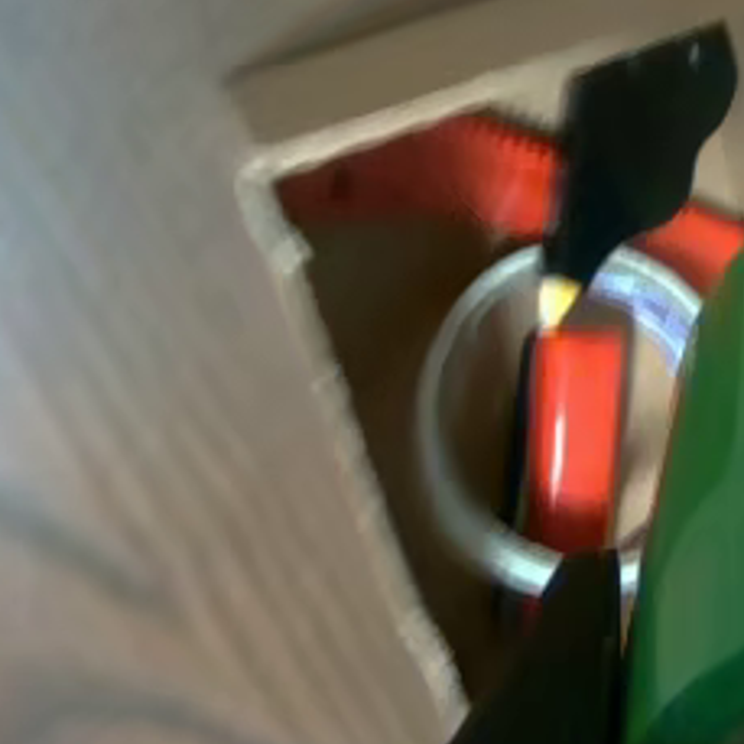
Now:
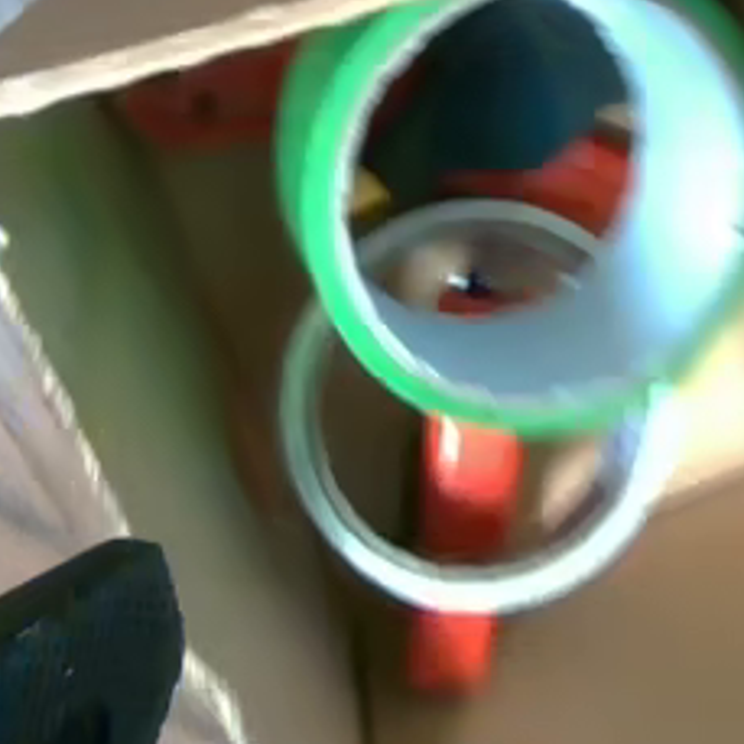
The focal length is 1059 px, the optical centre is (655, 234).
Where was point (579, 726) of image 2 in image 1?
hidden
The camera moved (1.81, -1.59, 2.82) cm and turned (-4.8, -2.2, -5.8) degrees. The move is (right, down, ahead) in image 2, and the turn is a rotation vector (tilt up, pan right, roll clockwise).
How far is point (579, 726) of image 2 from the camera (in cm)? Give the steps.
In image 1: hidden, so can't triangulate
Depth: about 25.4 cm
